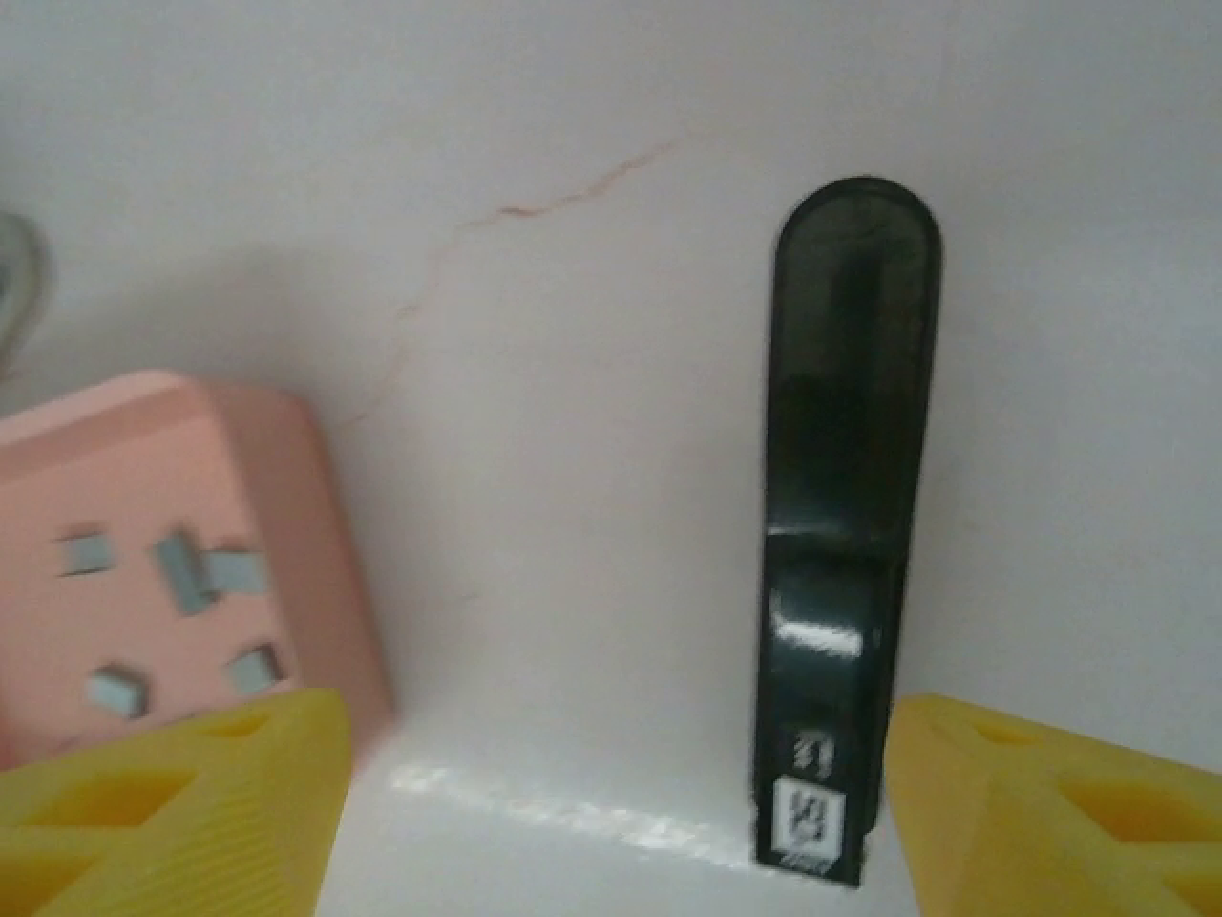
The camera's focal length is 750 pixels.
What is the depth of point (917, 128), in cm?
16.9
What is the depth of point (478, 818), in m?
0.224
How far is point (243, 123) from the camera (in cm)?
22.0
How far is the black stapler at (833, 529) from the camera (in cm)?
13.4
